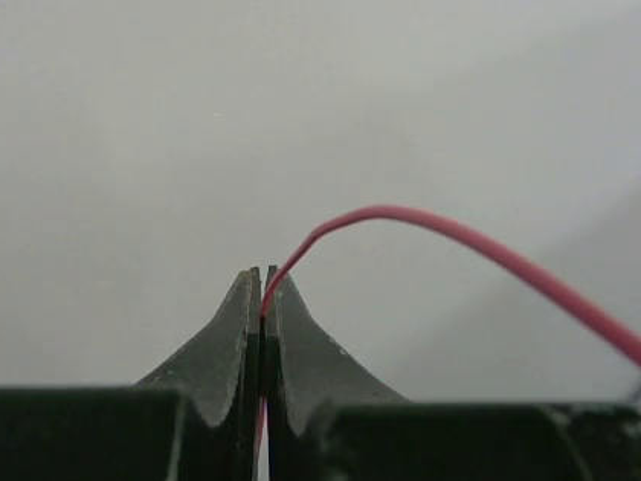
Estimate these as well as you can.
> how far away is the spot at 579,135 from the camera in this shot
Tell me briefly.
Around 457 millimetres.
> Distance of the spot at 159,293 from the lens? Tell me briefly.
Maybe 386 millimetres.
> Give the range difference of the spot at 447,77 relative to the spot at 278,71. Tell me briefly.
The spot at 447,77 sits 50 millimetres further back.
